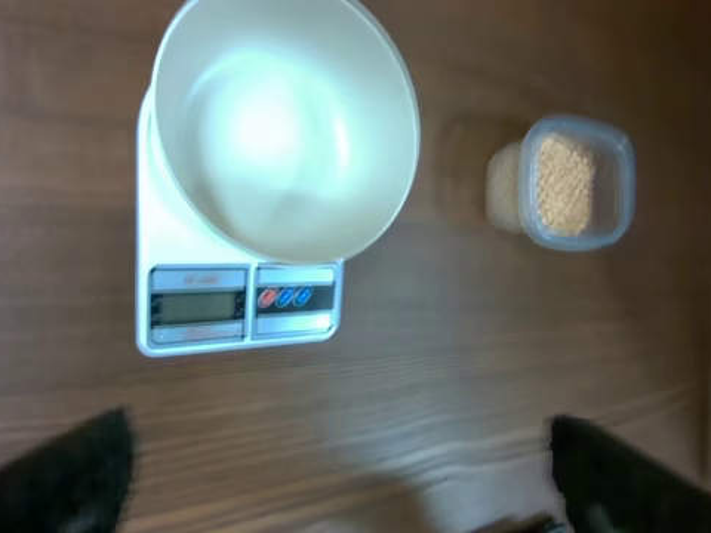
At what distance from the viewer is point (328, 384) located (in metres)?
0.408

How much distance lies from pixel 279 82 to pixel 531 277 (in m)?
0.354

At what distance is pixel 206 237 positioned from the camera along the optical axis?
32.8cm

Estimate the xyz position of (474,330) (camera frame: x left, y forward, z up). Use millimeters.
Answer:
(-123, 495, -66)

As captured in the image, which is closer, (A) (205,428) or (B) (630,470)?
(B) (630,470)

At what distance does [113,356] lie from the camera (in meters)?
0.322

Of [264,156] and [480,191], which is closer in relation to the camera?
[264,156]

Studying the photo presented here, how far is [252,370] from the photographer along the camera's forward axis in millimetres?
373

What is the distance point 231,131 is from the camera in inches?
12.49

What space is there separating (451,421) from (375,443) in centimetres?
9.1

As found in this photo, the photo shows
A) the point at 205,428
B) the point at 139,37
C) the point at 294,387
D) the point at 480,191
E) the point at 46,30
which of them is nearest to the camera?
the point at 46,30

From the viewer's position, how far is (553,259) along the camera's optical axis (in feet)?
1.826

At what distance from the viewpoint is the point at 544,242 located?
17.65 inches

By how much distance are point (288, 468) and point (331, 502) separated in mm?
56

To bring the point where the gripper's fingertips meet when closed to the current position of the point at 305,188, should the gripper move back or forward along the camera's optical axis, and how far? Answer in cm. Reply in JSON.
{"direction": "forward", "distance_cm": 25.2}

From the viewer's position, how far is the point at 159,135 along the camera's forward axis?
24.1 centimetres

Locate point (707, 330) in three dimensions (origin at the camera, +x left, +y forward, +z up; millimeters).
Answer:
(-563, 762, -103)

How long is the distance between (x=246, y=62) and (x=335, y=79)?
6.6 centimetres

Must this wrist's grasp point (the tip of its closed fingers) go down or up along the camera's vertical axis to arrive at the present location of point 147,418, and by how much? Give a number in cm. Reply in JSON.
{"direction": "down", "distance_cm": 7.3}

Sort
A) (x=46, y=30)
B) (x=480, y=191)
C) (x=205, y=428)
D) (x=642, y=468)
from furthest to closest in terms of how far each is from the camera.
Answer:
(x=480, y=191)
(x=205, y=428)
(x=46, y=30)
(x=642, y=468)

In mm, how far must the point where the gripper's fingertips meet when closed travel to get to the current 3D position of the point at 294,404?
311

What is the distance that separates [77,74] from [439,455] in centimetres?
44.1

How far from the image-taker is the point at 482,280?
0.498 m

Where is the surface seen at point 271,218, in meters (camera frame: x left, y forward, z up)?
(0.058, 0.333, 0.033)

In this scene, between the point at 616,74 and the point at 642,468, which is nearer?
the point at 642,468

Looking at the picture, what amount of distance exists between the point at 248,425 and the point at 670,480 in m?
0.345

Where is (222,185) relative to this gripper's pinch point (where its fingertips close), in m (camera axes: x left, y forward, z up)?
(0.087, 0.225, 0.088)
